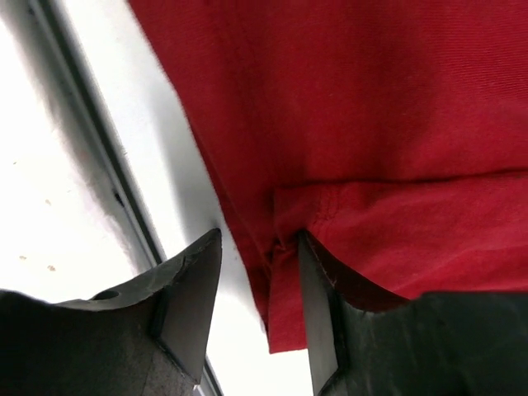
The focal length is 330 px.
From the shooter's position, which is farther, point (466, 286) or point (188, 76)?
point (466, 286)

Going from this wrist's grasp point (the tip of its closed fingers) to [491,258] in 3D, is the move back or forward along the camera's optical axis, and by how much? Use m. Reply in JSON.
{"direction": "forward", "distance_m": 0.027}

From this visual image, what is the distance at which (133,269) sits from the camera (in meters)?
0.16

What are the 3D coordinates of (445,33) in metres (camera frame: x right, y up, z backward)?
(0.050, 0.046, -0.091)

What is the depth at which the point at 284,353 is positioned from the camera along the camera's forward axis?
21.3 centimetres

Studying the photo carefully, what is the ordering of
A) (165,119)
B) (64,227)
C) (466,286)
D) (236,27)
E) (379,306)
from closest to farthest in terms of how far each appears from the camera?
(379,306), (236,27), (165,119), (64,227), (466,286)

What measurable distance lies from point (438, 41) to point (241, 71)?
58 mm

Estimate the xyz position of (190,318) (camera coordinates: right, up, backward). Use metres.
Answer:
(-0.023, -0.036, -0.095)

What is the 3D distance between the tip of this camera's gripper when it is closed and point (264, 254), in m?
0.01

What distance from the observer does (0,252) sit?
0.14 meters

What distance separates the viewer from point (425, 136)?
0.12 meters

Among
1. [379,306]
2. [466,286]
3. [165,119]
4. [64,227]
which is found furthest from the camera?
[466,286]

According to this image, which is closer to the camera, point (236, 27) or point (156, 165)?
point (236, 27)

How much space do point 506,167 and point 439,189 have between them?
0.03 metres

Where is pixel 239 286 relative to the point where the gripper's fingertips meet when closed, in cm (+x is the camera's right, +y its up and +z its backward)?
(-1.2, -3.0, -2.7)

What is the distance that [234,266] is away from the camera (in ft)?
0.54

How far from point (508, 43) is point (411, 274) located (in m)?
0.11

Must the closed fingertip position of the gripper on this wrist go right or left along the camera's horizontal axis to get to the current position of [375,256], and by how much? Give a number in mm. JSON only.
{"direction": "right", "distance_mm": 56}

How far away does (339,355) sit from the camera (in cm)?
6.0

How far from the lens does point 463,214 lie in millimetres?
142

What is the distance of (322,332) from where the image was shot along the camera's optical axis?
7.9 centimetres

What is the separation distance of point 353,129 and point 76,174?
0.10 meters

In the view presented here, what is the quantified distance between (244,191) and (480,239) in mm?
114

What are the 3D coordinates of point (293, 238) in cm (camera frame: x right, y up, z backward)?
(1.0, -1.9, -14.4)

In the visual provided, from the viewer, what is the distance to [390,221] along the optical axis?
0.14m

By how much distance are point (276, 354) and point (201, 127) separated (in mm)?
188

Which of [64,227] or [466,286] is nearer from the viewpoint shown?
[64,227]
